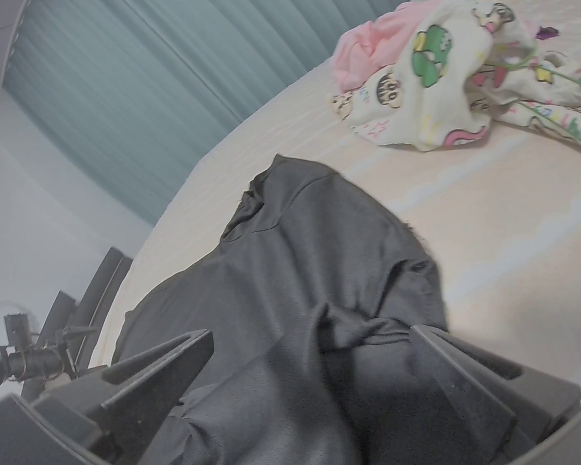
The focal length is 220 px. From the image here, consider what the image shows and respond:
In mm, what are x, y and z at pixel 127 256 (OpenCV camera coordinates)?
(-1702, 261, 1963)

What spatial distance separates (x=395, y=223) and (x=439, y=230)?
0.030m

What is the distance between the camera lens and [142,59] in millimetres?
1125

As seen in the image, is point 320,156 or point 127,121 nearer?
point 320,156

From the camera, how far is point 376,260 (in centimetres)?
13.4

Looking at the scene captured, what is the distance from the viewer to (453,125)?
0.126m

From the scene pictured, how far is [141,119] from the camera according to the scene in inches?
57.60

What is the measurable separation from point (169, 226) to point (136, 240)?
1.932 metres

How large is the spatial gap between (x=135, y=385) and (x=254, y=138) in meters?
0.679

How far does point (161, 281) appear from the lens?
16.44 inches

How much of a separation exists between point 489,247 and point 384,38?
23.9cm

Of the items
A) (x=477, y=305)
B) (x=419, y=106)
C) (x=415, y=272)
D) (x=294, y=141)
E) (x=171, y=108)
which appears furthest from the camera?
(x=171, y=108)

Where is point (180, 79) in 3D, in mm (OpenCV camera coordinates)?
(-812, -1090, 1259)

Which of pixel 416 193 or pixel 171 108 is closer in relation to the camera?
pixel 416 193

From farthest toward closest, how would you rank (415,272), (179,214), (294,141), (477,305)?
(179,214)
(294,141)
(415,272)
(477,305)

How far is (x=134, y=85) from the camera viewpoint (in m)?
1.257

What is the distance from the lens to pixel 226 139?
112.9 cm

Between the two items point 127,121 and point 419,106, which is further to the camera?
point 127,121

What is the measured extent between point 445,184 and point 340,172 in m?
0.117

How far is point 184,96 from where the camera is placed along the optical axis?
135.3cm

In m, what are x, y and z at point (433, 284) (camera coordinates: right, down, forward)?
(0.078, 0.029, 0.102)

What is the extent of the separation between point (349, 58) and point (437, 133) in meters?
0.145

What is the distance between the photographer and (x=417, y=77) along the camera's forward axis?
12.8 cm
